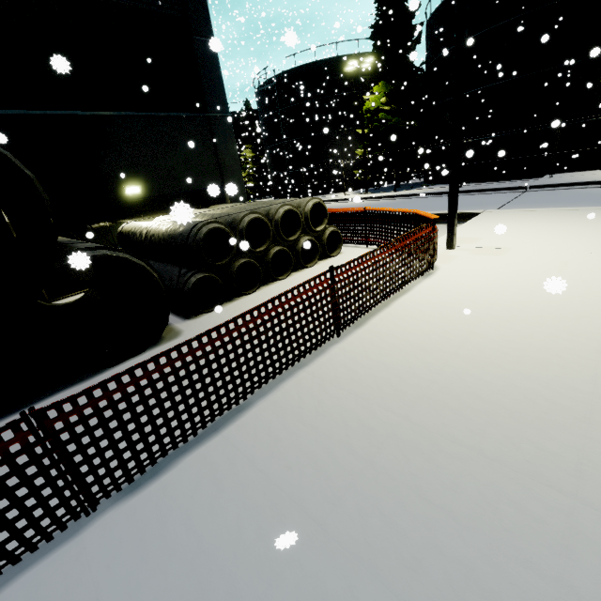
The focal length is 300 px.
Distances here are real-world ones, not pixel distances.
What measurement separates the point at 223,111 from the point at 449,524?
14012 mm

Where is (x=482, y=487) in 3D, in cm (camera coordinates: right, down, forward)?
(135, 139, 223)

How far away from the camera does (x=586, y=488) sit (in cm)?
212

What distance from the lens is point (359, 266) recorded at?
462cm

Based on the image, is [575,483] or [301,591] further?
[575,483]

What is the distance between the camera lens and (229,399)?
3297mm

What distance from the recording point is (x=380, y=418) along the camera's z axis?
2977 millimetres

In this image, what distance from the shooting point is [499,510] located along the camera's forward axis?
2.08 metres

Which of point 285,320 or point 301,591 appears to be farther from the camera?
point 285,320

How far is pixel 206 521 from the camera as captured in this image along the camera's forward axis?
230cm

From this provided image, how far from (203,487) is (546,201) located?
54.6ft

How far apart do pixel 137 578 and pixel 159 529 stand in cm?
31

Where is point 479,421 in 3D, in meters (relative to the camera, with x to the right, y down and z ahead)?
(1.66, 1.12, 2.78)

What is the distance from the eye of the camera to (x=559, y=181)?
631 inches

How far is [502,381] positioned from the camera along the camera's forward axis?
3193 mm

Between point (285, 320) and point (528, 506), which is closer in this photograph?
point (528, 506)

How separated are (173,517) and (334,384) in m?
1.97

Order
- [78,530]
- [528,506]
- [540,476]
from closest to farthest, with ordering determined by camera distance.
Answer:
[528,506] → [540,476] → [78,530]

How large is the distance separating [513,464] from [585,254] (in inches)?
240

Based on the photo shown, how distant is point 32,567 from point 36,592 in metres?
0.21

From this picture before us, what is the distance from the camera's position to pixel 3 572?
2.18 metres

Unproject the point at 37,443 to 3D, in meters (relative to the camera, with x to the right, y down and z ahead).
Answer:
(-1.87, 1.01, 2.13)

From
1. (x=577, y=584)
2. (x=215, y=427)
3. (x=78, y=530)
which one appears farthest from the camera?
(x=215, y=427)
